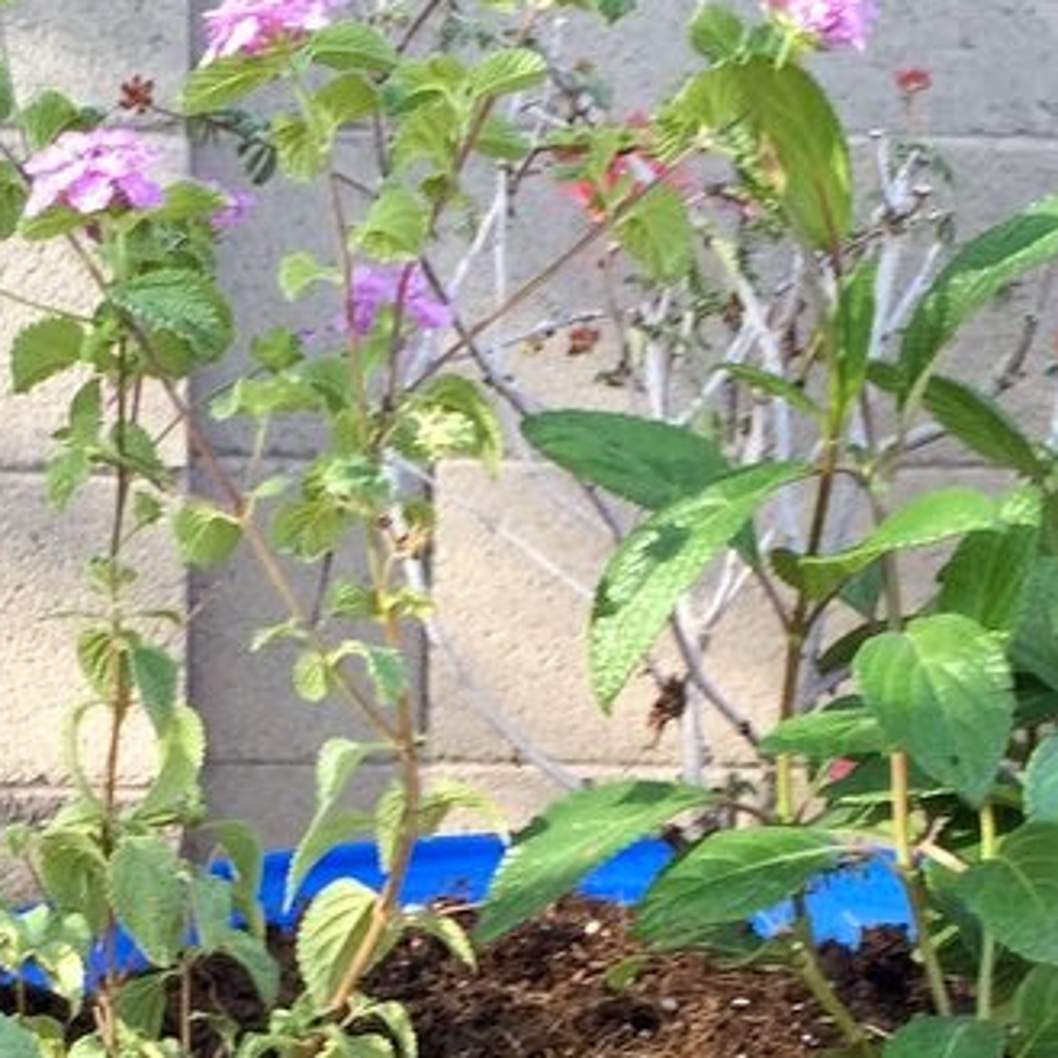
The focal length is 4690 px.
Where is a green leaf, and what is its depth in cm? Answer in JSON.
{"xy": [664, 570], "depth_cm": 153.6}
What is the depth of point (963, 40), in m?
2.86
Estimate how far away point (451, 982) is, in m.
1.93
